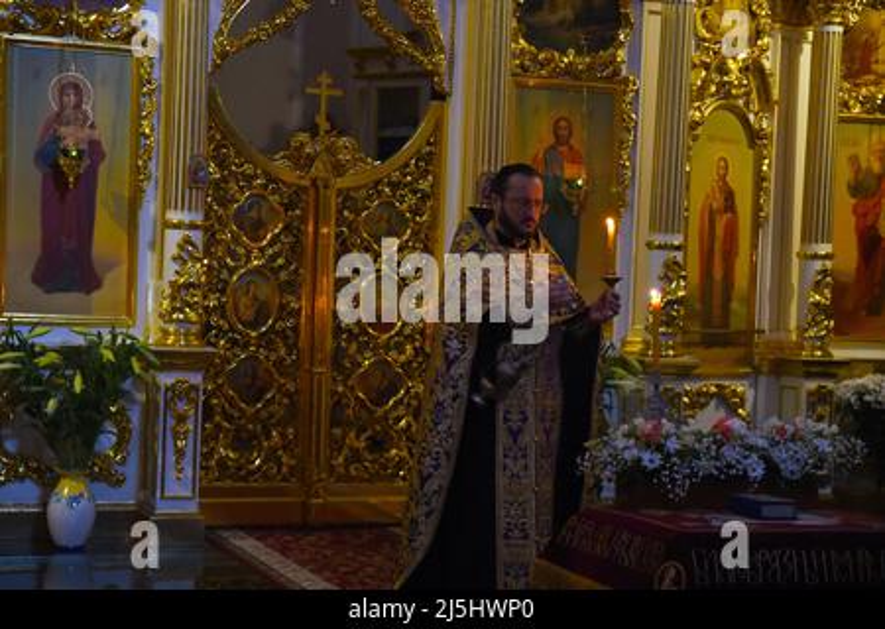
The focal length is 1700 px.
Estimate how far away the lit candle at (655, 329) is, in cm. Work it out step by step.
Opposite edges: (655, 287), (655, 362)
Real span ≈ 26.9 cm
Span in pixels = 362 - 287 = 75 px
Distance = focal length * real span / span in pixels = 1700 * 26.9 / 75 = 609.7 cm
